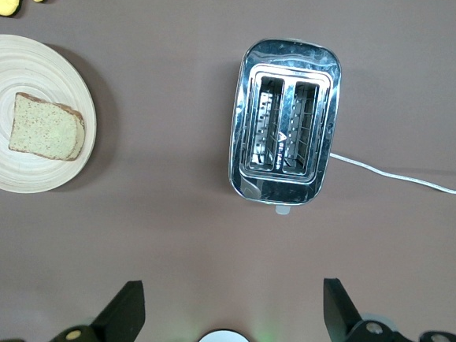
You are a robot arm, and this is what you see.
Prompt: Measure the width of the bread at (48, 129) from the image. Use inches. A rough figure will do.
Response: 6 inches

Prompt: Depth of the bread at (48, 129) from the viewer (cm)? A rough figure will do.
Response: 60 centimeters

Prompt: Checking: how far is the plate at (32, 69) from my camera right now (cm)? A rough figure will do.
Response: 59 centimeters

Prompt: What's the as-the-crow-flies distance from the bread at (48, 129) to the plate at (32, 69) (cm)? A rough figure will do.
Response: 12 centimeters

